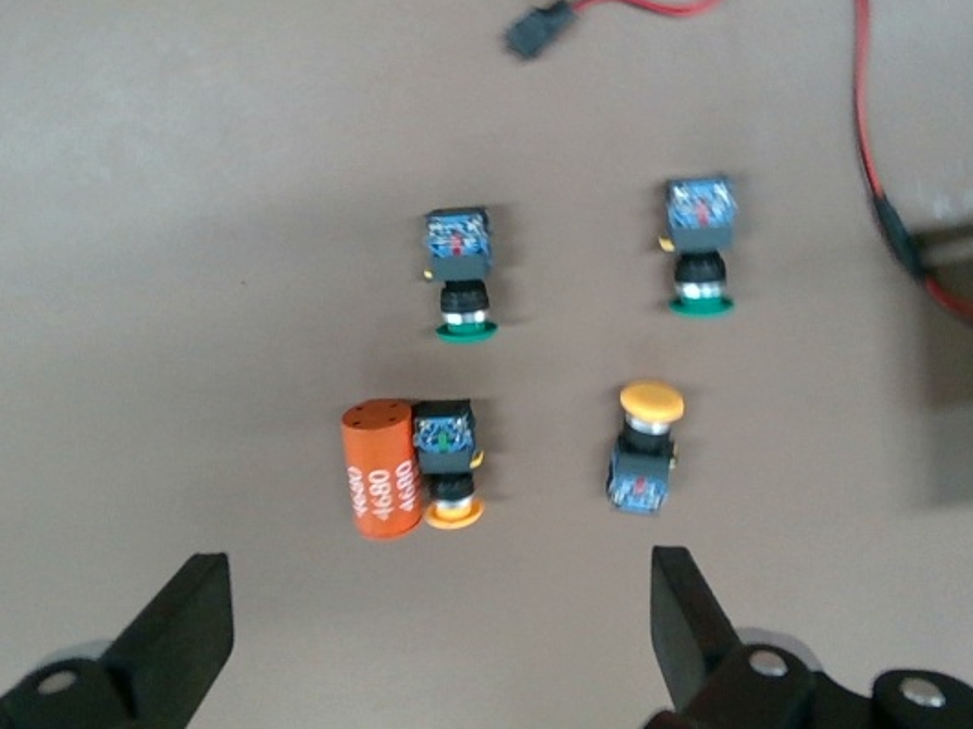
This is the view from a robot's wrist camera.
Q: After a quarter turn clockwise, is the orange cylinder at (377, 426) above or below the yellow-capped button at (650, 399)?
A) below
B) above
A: B)
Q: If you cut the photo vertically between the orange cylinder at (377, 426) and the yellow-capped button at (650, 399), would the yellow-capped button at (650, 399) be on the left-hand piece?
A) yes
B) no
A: B)
